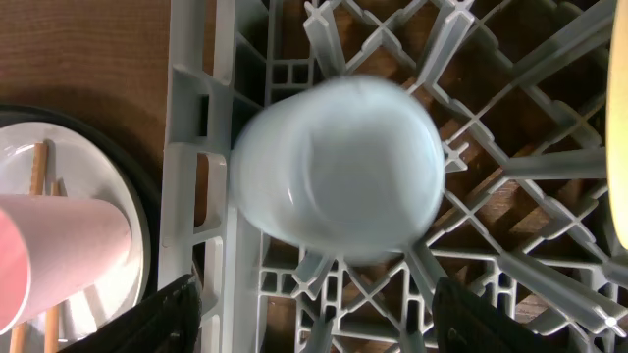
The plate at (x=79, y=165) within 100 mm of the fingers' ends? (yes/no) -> no
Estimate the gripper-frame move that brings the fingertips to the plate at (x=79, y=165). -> left by 181 mm, down by 23 mm, forward by 154 mm
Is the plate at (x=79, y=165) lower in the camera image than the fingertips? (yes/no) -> no
